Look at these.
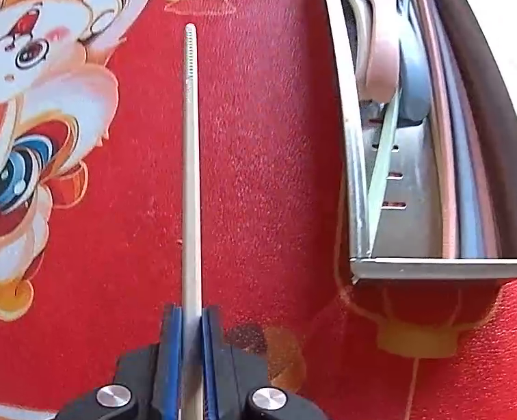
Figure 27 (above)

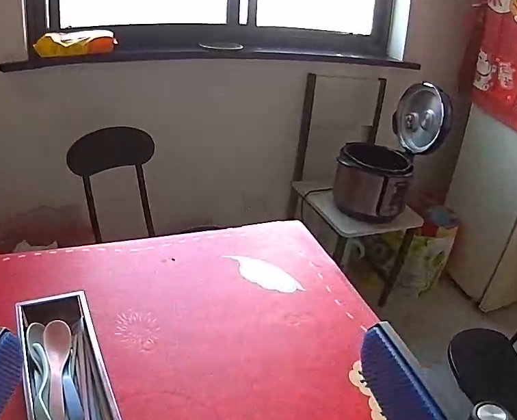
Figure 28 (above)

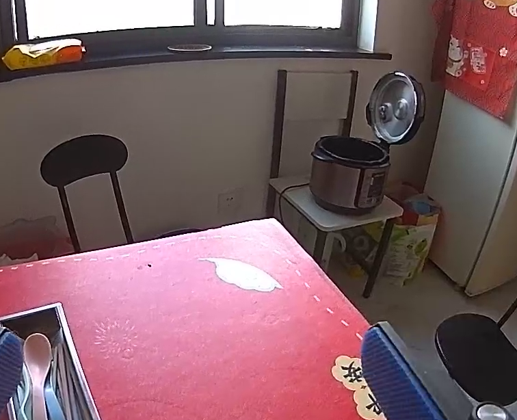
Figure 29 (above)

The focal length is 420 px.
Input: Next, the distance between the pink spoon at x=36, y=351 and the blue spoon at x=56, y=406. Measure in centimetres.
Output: 9.1 centimeters.
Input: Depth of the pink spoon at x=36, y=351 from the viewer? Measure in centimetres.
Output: 45.7 centimeters.
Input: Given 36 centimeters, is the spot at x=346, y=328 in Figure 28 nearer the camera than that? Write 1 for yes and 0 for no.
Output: 0
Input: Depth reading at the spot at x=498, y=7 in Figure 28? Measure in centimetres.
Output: 141.1 centimeters.
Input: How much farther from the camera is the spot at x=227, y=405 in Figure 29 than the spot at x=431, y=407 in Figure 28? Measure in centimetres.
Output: 37.7 centimeters.
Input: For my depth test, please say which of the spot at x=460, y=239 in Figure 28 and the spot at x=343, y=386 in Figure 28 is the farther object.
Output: The spot at x=460, y=239 in Figure 28.
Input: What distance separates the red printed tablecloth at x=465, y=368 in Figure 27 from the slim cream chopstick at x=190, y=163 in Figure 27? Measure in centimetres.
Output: 15.1 centimeters.
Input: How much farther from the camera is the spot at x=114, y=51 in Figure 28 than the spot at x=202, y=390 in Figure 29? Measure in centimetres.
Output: 70.2 centimeters.
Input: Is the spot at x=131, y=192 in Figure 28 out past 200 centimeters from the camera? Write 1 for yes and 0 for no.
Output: 0
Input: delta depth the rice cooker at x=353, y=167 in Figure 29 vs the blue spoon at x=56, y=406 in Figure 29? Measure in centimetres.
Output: 96.3 centimeters.
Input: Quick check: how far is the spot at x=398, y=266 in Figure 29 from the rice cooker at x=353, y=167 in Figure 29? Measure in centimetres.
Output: 67.9 centimeters.
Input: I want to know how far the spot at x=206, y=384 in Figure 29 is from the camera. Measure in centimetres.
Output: 48.1 centimeters.
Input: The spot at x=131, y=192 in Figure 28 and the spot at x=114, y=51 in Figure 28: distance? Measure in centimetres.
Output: 50.0 centimeters.
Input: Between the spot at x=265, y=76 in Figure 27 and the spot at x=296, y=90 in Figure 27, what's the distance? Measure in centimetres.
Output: 2.0 centimeters.
